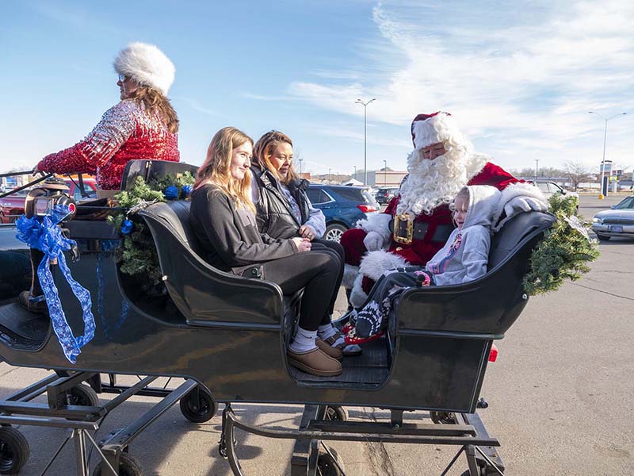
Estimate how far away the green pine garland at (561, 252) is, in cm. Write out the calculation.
Opposite edges: (570, 196), (537, 295)
Actual size: about 38.5 cm
Size in the image = sqrt((570 - 537)^2 + (295 - 196)^2) = 104 px
Focal length: about 480 px
Distance from the camera = focal length * actual size / size in the image = 480 * 38.5 / 104 = 177.7 cm
